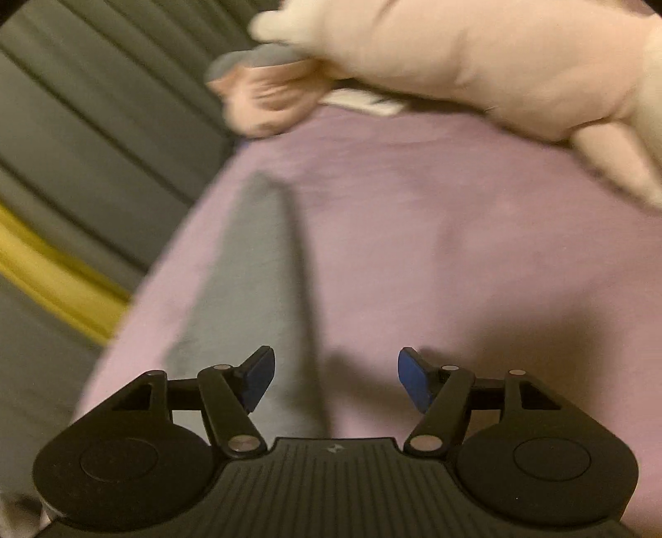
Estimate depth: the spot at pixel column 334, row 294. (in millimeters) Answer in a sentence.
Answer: From where the picture was taken, the spot at pixel column 334, row 294 is about 256 millimeters away.
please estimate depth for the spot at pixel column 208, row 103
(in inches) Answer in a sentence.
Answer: The range from the camera to the spot at pixel column 208, row 103 is 43.8 inches.
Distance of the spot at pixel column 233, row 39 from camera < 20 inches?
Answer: nope
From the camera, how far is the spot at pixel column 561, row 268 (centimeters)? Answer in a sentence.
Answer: The spot at pixel column 561, row 268 lies at roughly 15.7 centimeters from the camera.
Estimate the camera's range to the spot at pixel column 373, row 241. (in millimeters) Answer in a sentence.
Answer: Relative to the camera, the spot at pixel column 373, row 241 sits at a depth of 263 millimeters.
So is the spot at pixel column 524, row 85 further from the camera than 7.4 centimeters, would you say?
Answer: yep
